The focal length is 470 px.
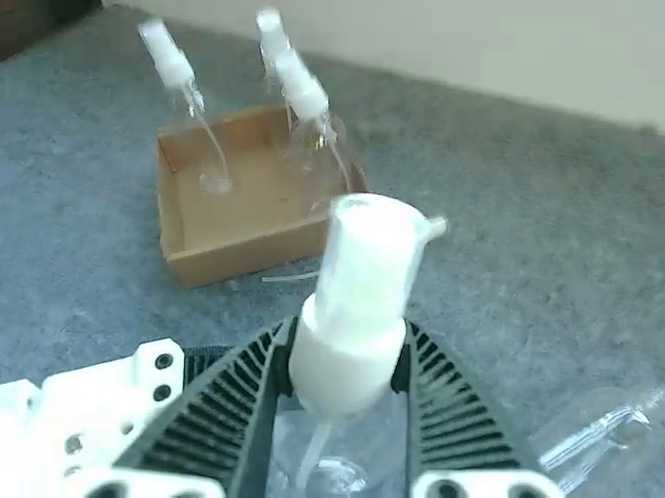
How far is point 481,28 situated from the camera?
424 mm

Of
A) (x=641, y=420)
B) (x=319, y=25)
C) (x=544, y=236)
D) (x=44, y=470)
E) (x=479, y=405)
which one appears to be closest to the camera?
(x=479, y=405)

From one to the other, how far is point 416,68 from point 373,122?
9.4cm

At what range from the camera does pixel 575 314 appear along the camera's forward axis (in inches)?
12.39

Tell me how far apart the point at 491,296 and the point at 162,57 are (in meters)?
0.276

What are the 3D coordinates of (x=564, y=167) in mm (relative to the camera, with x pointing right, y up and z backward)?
(185, 69, -397)

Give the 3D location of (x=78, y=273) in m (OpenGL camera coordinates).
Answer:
(-0.208, -0.019, -0.368)

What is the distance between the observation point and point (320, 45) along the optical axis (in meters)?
0.530

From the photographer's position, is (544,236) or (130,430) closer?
(130,430)

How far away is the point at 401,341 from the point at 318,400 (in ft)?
0.080

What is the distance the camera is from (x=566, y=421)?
0.901 feet

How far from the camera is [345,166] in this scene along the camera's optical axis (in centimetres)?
36.1

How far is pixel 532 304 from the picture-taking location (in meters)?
0.322

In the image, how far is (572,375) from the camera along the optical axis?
0.291m

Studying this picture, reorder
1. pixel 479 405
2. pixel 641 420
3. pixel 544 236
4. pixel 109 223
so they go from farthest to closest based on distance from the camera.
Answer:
1. pixel 109 223
2. pixel 544 236
3. pixel 641 420
4. pixel 479 405

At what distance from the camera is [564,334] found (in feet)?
1.007

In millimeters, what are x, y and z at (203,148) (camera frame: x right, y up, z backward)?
(-128, 91, -423)

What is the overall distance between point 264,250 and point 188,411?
251 millimetres

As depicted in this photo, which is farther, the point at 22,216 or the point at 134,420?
the point at 22,216

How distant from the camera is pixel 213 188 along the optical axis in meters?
0.414

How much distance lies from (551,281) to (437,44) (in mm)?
263

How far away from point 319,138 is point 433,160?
13.6cm

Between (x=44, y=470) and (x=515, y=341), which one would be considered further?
(x=515, y=341)
